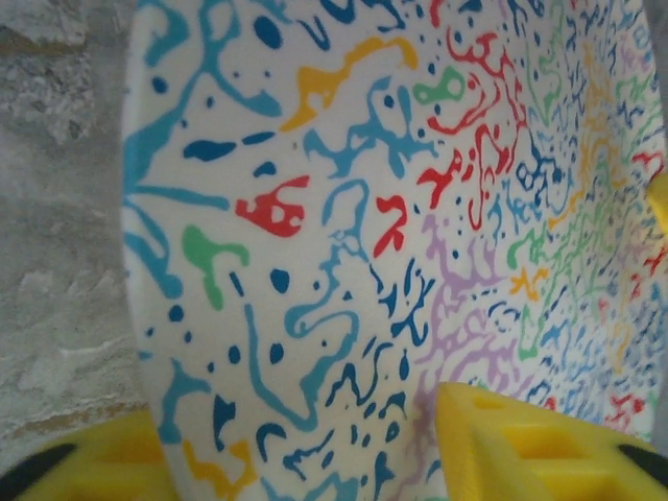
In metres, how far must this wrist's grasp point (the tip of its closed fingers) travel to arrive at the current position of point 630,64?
0.192

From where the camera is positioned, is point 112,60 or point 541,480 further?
point 112,60

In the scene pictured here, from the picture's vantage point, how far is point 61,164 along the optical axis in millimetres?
78

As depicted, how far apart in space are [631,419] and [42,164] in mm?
235

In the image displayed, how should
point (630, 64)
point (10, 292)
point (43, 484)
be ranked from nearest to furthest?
point (43, 484), point (10, 292), point (630, 64)

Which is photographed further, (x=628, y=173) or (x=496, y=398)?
(x=628, y=173)

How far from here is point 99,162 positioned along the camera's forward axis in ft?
0.268

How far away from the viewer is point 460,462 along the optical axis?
0.076 m

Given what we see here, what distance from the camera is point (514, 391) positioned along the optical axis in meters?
0.129

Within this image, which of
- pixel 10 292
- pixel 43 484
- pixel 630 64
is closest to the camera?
pixel 43 484

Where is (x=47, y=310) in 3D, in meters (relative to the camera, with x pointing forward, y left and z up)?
(0.078, 0.056, -0.011)

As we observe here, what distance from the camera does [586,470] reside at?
0.057m

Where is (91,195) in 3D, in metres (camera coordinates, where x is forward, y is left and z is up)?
(0.081, 0.049, 0.011)

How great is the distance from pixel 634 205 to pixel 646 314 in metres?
0.053

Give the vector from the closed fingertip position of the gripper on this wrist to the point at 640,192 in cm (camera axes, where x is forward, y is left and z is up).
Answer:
(9.6, -13.9, 6.2)

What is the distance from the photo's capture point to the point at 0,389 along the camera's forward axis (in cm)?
7.4

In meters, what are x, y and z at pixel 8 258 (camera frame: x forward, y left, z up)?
(0.074, 0.061, -0.001)

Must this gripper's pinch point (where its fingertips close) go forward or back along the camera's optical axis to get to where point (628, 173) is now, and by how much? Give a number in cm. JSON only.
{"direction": "forward", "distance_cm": 9.1}

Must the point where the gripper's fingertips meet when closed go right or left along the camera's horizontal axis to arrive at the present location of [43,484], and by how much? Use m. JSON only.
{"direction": "left", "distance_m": 0.041}

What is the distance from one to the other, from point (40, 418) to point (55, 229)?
0.036 metres

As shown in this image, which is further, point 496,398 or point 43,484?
point 496,398

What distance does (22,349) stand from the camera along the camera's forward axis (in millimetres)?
76

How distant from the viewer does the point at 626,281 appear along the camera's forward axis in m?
0.183

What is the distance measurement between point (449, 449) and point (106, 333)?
0.074 meters

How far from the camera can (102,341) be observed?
0.083 m
